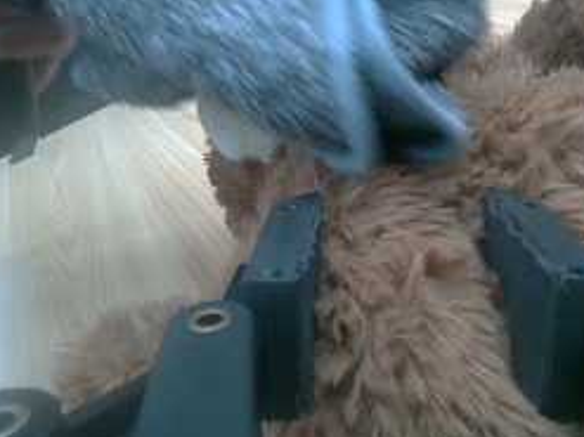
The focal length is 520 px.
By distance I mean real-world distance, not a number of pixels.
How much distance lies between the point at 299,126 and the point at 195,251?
17.7cm

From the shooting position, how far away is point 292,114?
0.124 m

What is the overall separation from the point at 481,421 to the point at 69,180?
15.66 inches

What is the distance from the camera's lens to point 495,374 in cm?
7.8

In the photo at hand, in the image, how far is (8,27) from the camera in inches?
6.96

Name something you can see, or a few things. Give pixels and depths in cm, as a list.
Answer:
- grey cloth [273,29]: 12.2 cm

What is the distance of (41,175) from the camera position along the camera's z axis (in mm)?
442

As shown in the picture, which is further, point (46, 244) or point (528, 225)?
point (46, 244)

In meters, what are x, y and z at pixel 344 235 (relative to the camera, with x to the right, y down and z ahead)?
(0.010, 0.003, 0.096)

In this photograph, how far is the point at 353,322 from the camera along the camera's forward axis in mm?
85

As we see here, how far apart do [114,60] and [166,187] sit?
8.50 inches

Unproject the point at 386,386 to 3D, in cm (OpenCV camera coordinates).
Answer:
(1.5, 2.6, 7.9)

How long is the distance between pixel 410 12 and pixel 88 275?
0.245 metres

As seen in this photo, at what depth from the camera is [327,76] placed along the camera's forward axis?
0.119 meters

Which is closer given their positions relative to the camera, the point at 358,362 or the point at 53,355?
the point at 358,362

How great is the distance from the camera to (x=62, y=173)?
43.0 cm

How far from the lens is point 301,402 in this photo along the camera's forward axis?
0.078 meters

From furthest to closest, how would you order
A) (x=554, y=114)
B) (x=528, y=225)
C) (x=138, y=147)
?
(x=138, y=147) → (x=554, y=114) → (x=528, y=225)
